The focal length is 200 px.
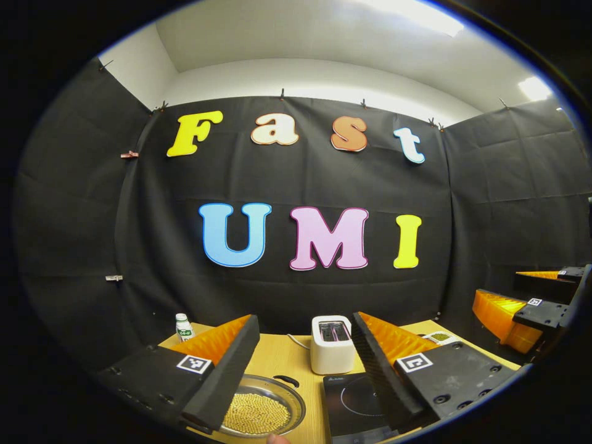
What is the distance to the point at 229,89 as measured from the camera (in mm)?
927

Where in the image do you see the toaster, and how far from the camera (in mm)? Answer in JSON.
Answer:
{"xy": [332, 344], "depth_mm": 415}

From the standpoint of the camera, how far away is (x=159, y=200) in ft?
2.727

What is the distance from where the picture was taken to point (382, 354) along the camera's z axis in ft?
0.246

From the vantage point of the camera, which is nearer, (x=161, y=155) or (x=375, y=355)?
(x=375, y=355)

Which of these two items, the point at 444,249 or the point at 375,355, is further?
the point at 444,249

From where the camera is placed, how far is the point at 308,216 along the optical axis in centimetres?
84.9

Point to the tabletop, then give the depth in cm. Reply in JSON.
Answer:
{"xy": [279, 357], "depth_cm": 52.8}

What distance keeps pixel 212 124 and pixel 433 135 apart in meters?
1.308

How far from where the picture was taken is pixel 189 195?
33.21 inches

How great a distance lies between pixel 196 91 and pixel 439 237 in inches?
71.67

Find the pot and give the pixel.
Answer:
(261, 412)

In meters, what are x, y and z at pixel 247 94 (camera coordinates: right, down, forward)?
(-0.296, -0.861, 0.922)

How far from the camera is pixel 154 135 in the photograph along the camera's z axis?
86.8 cm

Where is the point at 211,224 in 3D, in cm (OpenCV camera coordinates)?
(-38.4, 1.0, 83.5)

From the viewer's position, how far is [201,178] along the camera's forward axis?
851 mm

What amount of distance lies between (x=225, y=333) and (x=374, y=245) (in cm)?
83.5

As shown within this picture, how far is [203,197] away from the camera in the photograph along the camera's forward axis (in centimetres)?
84.5

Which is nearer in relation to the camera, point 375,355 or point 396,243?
point 375,355

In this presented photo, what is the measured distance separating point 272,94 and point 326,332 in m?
1.311
